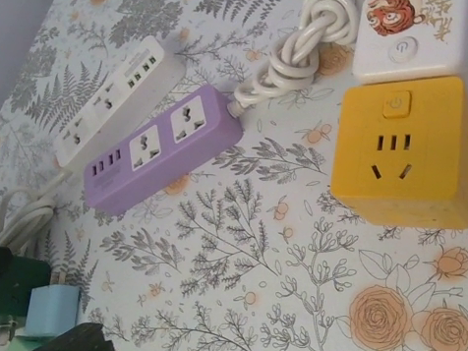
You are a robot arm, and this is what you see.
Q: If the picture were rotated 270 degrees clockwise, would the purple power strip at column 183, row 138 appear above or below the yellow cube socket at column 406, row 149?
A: below
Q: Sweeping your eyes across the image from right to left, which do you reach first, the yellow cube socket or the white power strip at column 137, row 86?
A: the yellow cube socket
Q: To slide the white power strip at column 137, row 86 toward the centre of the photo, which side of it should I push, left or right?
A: left
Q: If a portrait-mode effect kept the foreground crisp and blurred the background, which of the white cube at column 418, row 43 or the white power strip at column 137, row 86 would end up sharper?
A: the white cube
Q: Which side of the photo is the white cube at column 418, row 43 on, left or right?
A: right
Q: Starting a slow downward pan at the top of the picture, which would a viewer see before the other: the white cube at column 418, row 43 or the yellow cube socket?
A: the white cube
